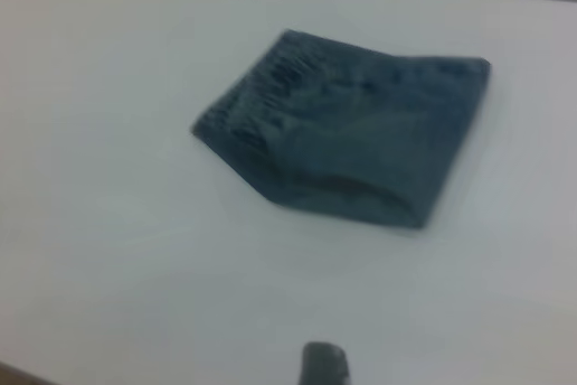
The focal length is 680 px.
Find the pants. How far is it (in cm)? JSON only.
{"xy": [350, 146], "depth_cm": 63.1}
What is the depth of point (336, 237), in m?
0.638
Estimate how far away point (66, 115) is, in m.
0.828
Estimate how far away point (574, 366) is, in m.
0.523
